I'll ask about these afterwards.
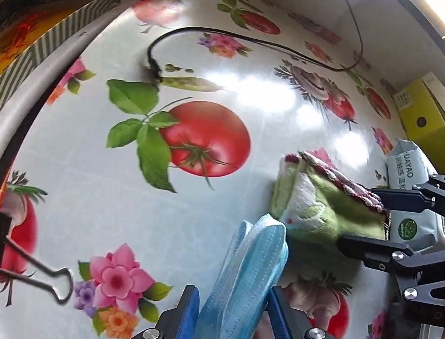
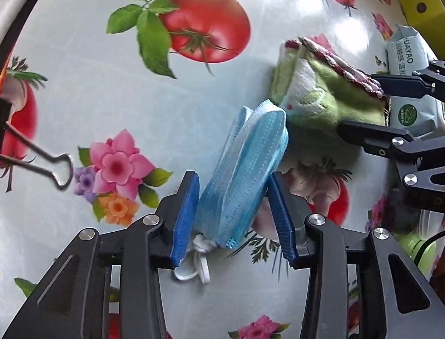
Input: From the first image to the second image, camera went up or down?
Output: Down.
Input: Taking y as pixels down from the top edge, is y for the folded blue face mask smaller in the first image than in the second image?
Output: No.
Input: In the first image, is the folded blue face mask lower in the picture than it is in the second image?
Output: Yes.
